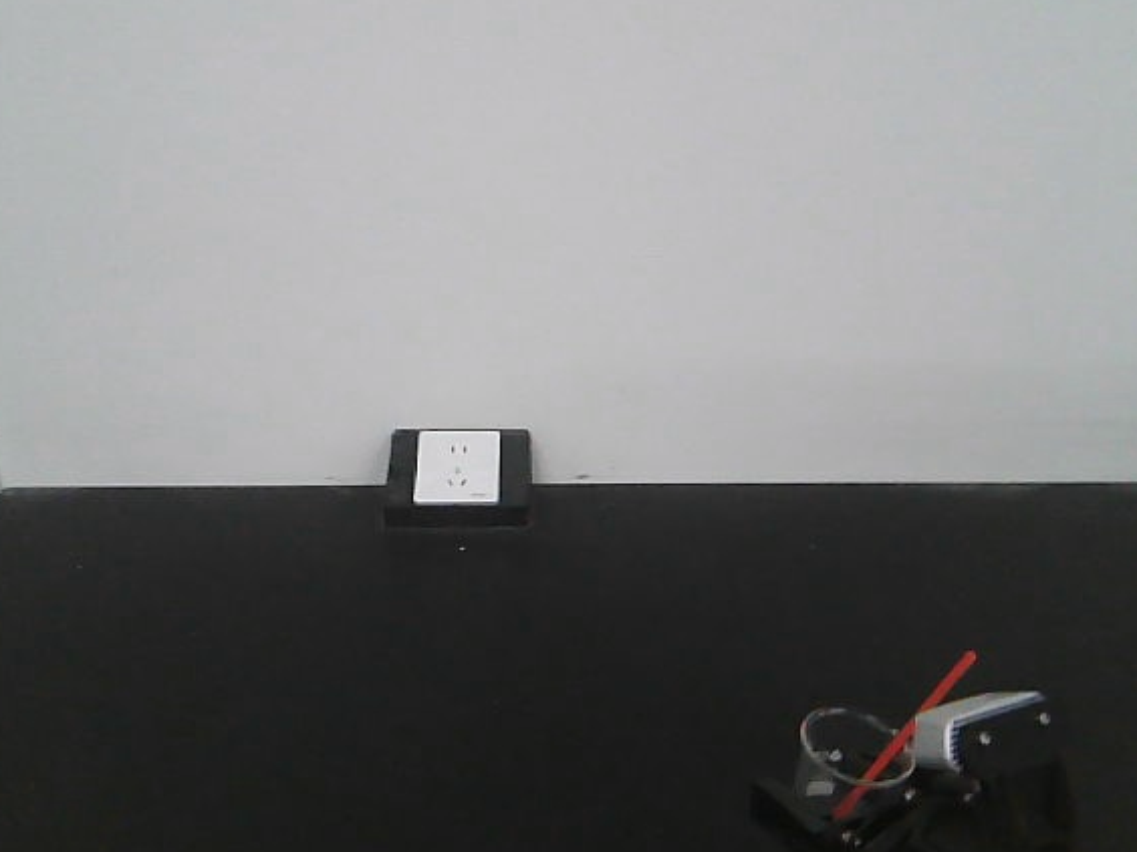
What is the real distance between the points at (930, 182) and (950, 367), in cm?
20.1
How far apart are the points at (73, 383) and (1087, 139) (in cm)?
105.0
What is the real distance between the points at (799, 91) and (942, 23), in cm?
14.0
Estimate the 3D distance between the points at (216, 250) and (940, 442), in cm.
78.9
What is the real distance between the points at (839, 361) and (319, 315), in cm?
54.0
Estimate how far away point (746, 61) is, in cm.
91.9
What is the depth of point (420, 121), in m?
0.935
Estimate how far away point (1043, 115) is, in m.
0.945
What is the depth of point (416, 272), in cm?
99.4
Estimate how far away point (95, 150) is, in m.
0.940
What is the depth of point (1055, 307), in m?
1.031
